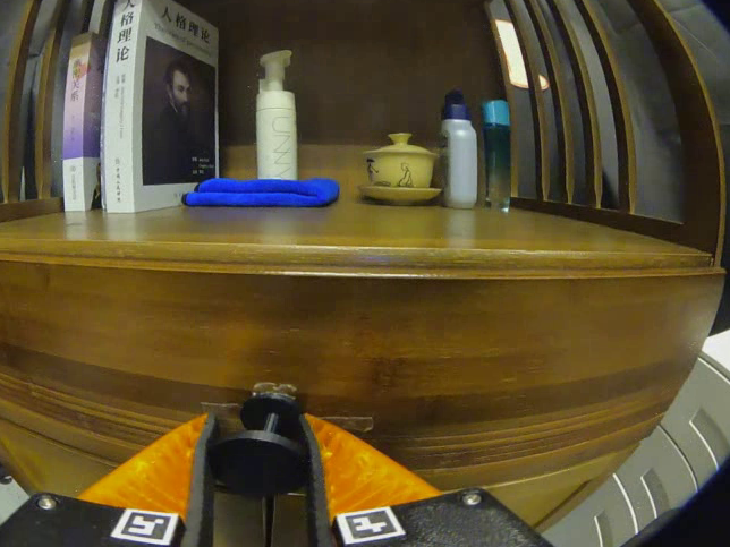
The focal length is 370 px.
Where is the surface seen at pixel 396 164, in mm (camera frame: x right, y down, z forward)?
(36, -123, 360)

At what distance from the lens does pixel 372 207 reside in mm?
333

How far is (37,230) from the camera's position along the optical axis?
159 mm

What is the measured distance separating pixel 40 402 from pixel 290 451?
0.572 feet

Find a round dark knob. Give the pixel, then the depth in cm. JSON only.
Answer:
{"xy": [259, 456], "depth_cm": 10.9}

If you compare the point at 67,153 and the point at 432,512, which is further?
the point at 67,153

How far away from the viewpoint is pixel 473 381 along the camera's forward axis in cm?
15.3

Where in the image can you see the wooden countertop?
(313, 237)

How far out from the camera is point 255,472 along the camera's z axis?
4.33 inches

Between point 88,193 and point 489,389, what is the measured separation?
15.36 inches

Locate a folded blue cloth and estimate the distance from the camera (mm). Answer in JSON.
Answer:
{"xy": [262, 194], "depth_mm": 328}

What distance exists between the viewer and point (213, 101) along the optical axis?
379 millimetres

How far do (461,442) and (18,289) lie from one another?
244 mm

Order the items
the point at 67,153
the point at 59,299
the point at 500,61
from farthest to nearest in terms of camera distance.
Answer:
the point at 500,61 > the point at 67,153 > the point at 59,299

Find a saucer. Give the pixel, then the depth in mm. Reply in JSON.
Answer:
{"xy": [401, 196], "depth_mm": 367}

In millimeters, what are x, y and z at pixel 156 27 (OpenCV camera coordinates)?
(-176, -277, 240)

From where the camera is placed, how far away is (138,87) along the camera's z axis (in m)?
0.240

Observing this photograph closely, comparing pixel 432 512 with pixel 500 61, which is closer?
pixel 432 512

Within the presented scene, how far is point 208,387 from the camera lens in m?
0.147

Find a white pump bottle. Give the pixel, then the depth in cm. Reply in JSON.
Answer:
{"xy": [276, 124], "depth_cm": 36.2}

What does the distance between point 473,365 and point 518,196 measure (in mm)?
388

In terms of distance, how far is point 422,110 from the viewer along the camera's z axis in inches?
18.31
